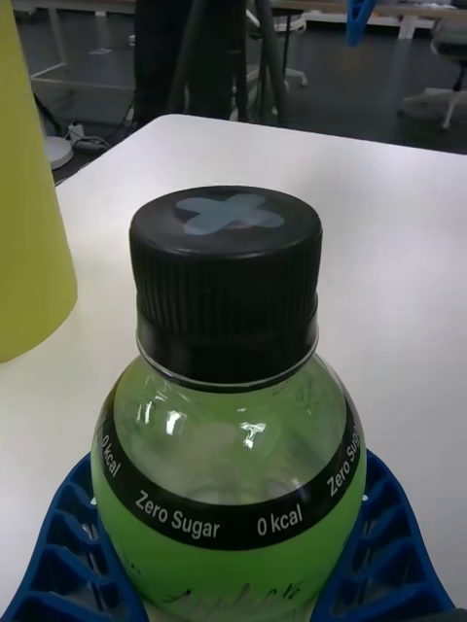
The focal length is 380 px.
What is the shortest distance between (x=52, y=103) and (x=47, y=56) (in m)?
1.05

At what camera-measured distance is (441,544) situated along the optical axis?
0.716 ft

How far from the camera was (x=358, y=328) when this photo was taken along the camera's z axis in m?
0.34

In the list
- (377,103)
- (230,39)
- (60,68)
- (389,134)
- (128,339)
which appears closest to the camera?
(128,339)

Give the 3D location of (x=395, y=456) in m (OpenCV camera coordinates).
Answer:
(0.110, 0.097, 0.256)

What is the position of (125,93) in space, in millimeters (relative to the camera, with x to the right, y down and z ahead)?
(-850, -1757, 3036)

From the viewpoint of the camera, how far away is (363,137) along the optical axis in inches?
100.34

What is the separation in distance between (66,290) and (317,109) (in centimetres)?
314.6

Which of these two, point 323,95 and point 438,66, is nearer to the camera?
point 323,95

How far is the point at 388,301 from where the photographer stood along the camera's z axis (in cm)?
36.4

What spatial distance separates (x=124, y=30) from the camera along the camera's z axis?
4623 mm

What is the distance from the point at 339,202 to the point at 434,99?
3107 mm

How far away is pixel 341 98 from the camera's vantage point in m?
3.12

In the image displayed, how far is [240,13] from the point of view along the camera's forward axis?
1.24m

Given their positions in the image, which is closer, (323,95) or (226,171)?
(226,171)

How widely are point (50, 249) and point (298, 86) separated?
12.207 feet

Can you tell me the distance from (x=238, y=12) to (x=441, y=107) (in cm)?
241.1

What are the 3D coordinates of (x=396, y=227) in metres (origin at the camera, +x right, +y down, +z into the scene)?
(0.196, -0.102, 0.455)

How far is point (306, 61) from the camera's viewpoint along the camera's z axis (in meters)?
3.96

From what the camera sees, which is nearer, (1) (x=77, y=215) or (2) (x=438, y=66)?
(1) (x=77, y=215)

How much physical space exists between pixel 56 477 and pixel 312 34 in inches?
239.69

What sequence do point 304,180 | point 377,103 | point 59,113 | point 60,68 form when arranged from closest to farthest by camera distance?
1. point 304,180
2. point 59,113
3. point 377,103
4. point 60,68

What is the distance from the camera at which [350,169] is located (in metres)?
0.57
